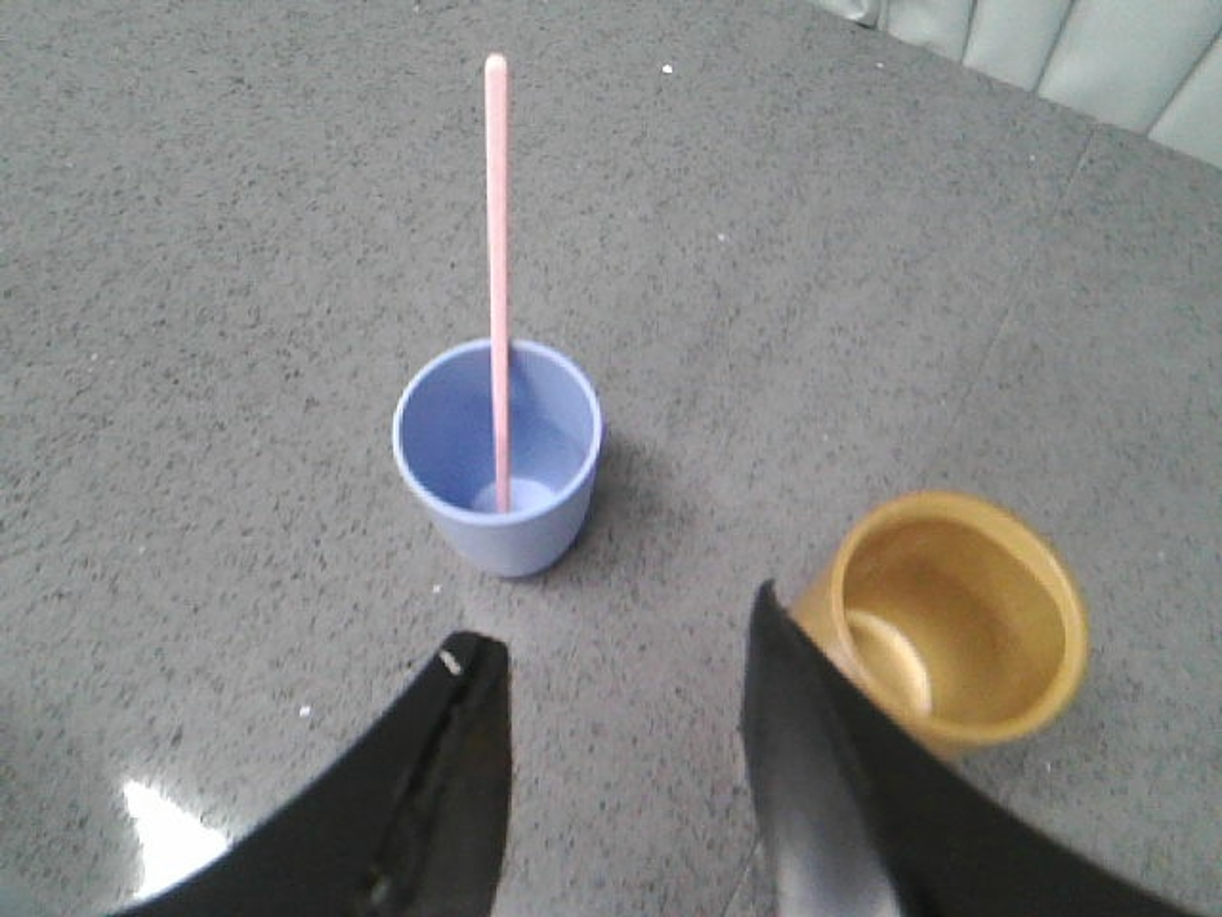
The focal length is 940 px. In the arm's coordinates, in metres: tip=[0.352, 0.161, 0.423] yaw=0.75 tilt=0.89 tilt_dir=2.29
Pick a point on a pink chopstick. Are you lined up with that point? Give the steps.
Pink chopstick: at (503, 90)
Going straight down, the gripper lands at: (611, 899)
Offset right in the image ~ -0.029 m
Offset up in the image ~ 0.186 m
Image right, in the arm's axes = (cos(yaw), sin(yaw)) = (cos(0.75), sin(0.75)) = (0.732, 0.682)
Image up, in the arm's axes = (-sin(yaw), cos(yaw)) = (-0.682, 0.732)
Move = offset right * image right + offset up * image up = -0.029 * (0.732, 0.682) + 0.186 * (-0.682, 0.732) = (-0.148, 0.116) m
New position = tip + move = (0.352, 0.161) + (-0.148, 0.116) = (0.204, 0.277) m
Distance to move = sqrt((-0.148)**2 + 0.116**2) = 0.188 m
Lined up (within 0.02 m)? 0.188 >= 0.02, so no
